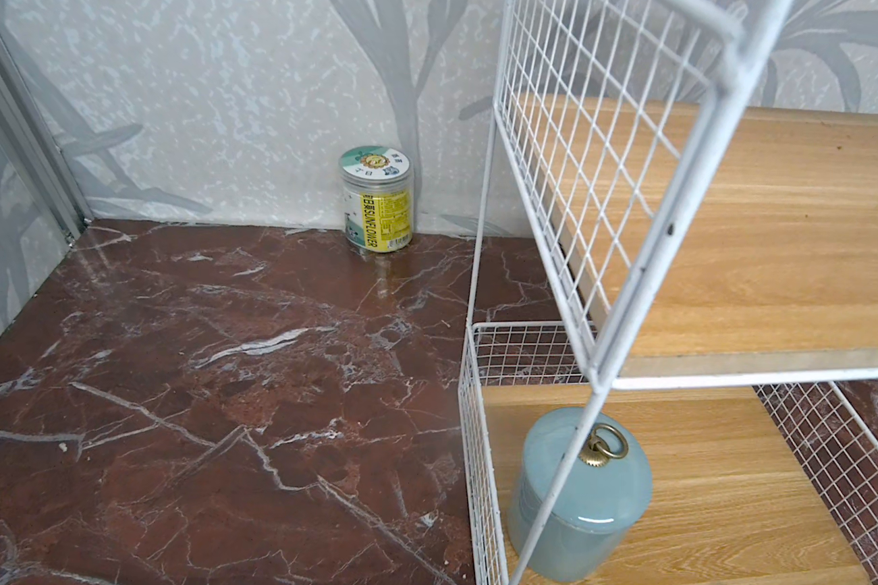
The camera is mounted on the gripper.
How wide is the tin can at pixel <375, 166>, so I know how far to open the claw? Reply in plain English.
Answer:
The physical width of the tin can at pixel <375, 166> comes out to 8 centimeters.
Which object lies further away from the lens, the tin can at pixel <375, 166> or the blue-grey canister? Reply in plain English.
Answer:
Of the pair the tin can at pixel <375, 166> and the blue-grey canister, the one farther out is the tin can.
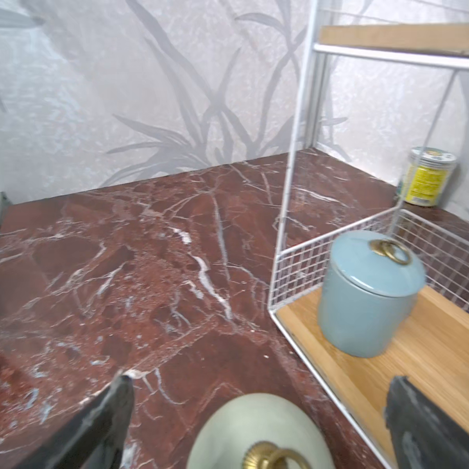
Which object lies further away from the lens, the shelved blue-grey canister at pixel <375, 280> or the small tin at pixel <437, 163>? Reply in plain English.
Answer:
Of the pair the shelved blue-grey canister at pixel <375, 280> and the small tin at pixel <437, 163>, the one farther out is the small tin.
